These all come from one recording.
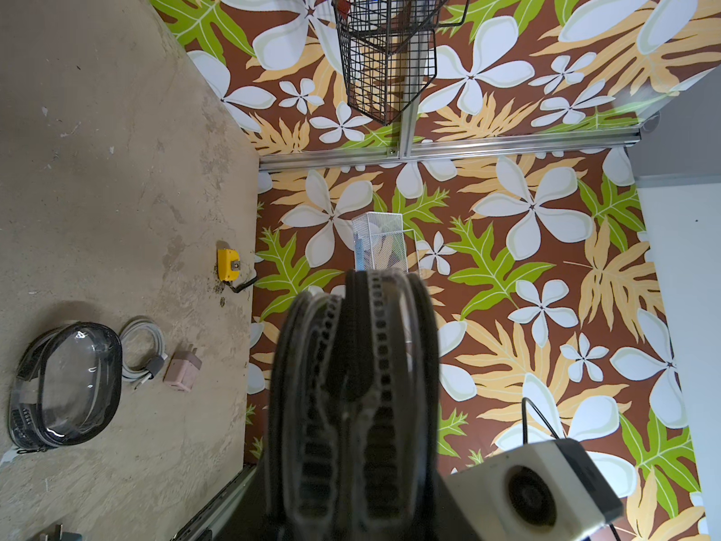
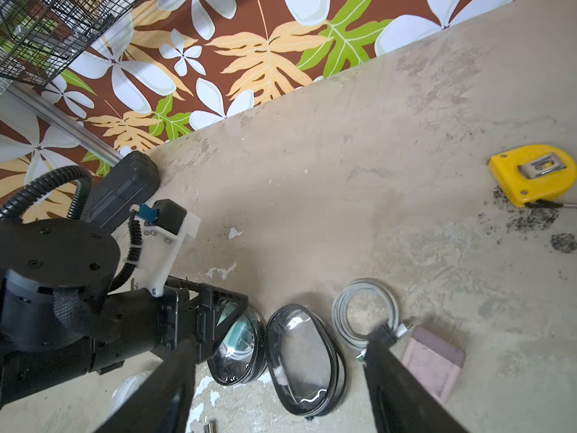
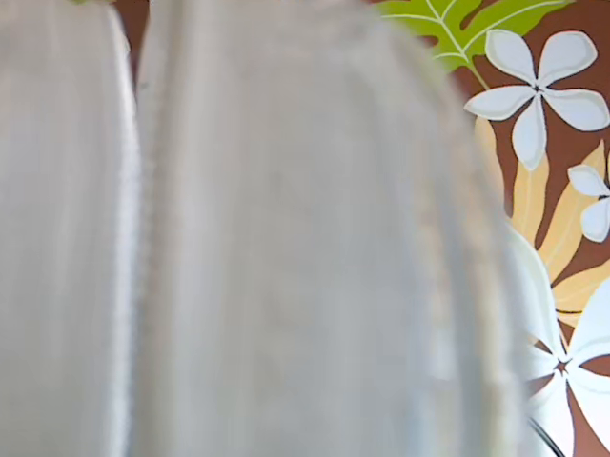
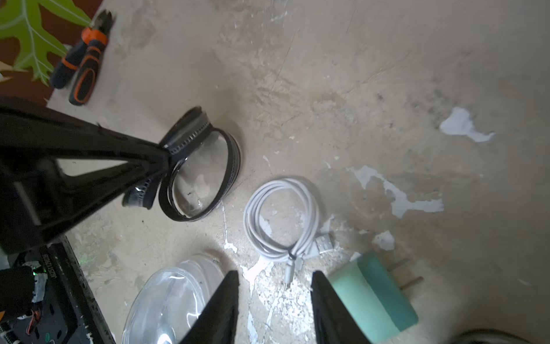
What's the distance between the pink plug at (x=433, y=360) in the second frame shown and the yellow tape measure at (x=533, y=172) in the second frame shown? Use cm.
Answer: 20.0cm
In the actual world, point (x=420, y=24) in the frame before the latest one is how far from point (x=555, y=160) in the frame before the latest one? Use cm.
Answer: 19.4cm
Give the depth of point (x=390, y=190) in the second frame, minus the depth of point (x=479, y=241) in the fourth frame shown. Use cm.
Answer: 20.4cm
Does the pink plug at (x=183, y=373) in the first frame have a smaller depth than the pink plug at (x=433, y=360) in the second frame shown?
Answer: No
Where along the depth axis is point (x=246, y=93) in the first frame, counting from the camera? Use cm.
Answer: 60.3cm
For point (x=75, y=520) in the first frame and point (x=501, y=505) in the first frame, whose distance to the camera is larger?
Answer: Point (x=75, y=520) in the first frame
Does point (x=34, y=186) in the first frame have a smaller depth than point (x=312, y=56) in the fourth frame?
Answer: No
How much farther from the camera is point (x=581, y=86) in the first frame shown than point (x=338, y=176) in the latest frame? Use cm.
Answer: 45.6cm
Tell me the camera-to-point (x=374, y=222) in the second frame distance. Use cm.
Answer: 32.8cm
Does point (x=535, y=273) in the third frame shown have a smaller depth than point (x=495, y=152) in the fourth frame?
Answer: No
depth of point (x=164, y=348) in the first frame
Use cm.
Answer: 42.2cm
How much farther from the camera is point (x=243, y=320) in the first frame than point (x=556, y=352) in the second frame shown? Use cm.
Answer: 45.6cm
